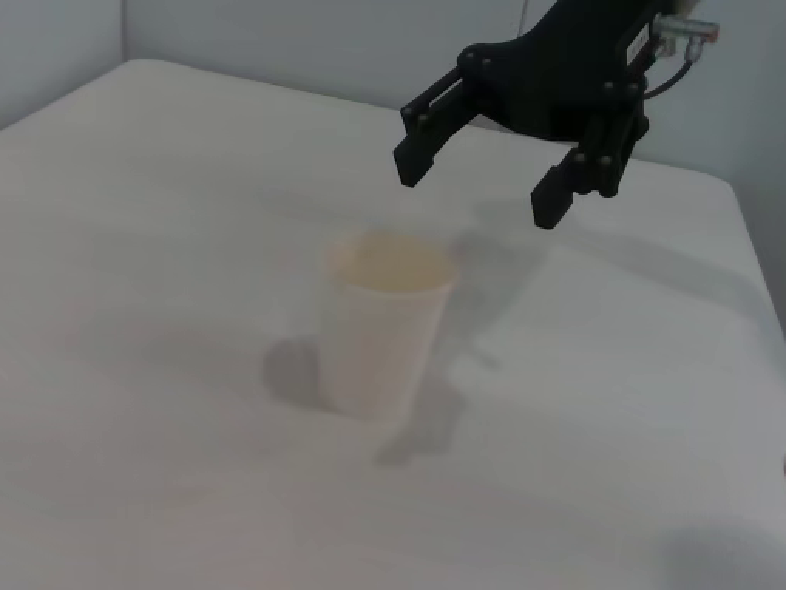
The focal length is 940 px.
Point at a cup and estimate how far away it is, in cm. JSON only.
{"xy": [385, 329], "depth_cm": 45.2}
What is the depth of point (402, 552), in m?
0.416
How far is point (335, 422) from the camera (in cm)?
48.9
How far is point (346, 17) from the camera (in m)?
0.894
